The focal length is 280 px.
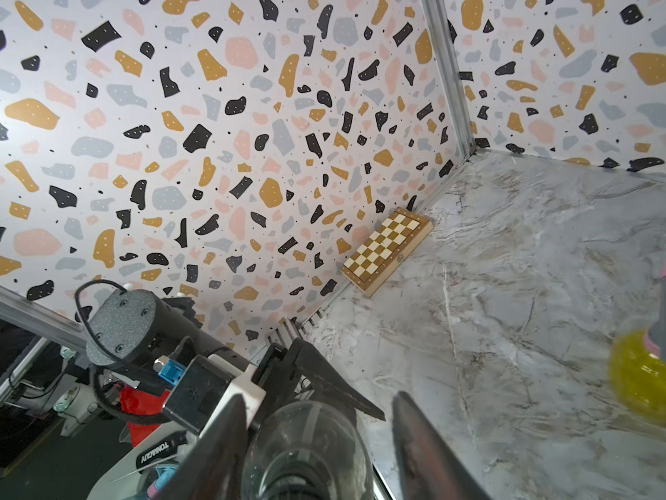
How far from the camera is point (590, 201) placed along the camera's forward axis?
0.581m

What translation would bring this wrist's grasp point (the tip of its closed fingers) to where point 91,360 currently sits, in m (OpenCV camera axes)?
(-0.176, 0.027, 0.105)

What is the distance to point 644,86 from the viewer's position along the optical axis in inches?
19.36

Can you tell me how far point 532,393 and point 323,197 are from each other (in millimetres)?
548

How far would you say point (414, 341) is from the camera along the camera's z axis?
58.6 centimetres

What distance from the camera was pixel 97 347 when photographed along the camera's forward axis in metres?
0.200

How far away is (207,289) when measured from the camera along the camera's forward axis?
670mm

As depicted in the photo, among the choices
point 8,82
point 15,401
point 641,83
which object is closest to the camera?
point 8,82

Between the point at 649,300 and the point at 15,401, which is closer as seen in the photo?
the point at 649,300

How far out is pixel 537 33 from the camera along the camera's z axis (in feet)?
1.805

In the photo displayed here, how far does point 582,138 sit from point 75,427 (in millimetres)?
1749

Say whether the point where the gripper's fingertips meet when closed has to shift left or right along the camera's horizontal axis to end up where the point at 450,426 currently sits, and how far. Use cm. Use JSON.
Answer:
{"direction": "right", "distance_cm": 19.5}

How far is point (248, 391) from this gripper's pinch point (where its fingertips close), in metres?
0.078

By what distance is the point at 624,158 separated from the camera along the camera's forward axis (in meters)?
0.586

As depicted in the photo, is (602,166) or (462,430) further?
(602,166)

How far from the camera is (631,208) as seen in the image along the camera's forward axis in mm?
535

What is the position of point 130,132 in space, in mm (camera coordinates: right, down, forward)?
(-372, -201, 494)

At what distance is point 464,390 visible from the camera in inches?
19.41

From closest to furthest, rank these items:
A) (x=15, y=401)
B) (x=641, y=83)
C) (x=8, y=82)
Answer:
(x=8, y=82) < (x=641, y=83) < (x=15, y=401)

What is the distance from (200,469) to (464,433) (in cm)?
51.3

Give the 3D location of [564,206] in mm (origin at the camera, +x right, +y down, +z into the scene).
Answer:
(477, -85, 602)

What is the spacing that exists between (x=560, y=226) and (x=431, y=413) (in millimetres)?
426

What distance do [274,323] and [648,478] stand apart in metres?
0.705

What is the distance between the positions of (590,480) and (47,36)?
37.54 inches

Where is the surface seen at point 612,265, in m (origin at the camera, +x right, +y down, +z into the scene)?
(0.470, 0.024, 0.496)

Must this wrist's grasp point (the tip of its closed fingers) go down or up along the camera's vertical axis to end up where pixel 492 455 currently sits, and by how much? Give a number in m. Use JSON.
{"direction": "down", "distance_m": 0.232}

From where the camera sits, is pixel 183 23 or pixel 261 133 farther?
pixel 261 133
